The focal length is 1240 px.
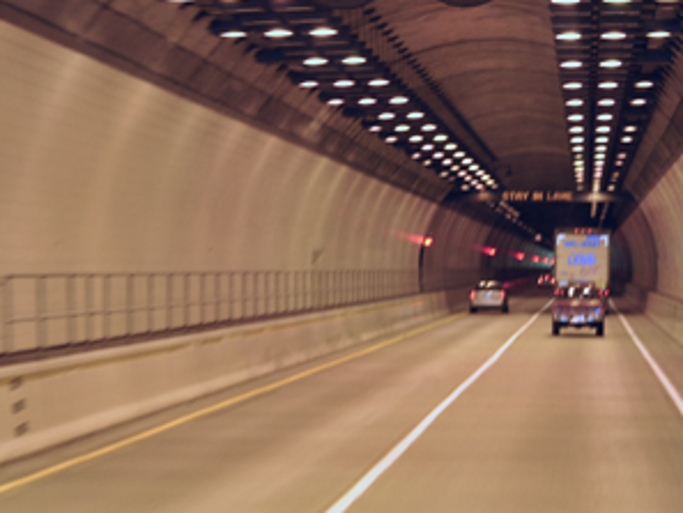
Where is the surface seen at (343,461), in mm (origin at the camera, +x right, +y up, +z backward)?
(34, -2304, -14067)

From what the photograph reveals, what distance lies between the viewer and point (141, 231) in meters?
26.0

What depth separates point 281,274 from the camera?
37.8 meters

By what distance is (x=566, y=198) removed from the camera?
5806 centimetres

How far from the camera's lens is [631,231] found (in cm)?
7747

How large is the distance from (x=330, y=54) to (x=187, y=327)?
703 cm

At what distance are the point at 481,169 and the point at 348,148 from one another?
1665 cm

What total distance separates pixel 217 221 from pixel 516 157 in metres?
25.1

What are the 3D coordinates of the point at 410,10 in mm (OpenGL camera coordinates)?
(1334, 4770, -23777)

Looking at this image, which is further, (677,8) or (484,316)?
(484,316)

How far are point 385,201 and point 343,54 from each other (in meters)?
26.4

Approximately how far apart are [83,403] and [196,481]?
14.9 feet

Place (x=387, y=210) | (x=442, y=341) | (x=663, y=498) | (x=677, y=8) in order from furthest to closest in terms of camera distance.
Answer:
(x=387, y=210) → (x=442, y=341) → (x=677, y=8) → (x=663, y=498)

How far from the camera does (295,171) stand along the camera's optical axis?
3546cm

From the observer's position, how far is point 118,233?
24.9 metres

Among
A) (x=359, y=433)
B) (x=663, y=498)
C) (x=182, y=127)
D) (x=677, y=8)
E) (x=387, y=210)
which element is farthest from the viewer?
(x=387, y=210)

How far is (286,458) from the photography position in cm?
1431

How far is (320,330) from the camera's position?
3271cm

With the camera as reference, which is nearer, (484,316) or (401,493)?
(401,493)

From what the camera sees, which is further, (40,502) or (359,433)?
(359,433)

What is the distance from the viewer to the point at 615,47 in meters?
23.9

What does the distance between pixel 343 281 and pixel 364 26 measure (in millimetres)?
23291

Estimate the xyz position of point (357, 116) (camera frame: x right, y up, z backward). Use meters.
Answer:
(0.46, 3.97, -34.92)
